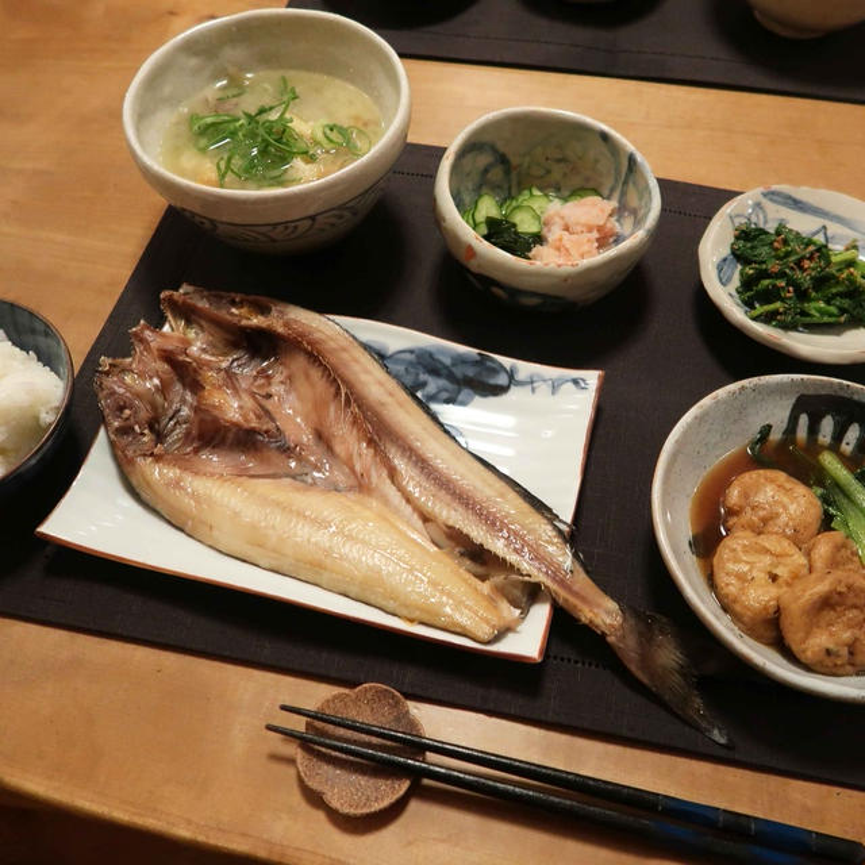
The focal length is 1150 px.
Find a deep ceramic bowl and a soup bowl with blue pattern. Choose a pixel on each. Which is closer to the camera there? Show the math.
Deep ceramic bowl: at (681, 483), depth ≈ 47.8 cm
Soup bowl with blue pattern: at (550, 175), depth ≈ 57.6 cm
Comparison: 47.8 < 57.6
Closer to the camera: deep ceramic bowl
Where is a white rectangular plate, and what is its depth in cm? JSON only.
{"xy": [462, 402], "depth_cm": 51.1}
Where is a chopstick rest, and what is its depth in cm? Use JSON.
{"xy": [354, 773], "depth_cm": 43.5}
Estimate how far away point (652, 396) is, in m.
0.53
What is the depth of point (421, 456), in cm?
48.0
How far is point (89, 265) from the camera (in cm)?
58.0
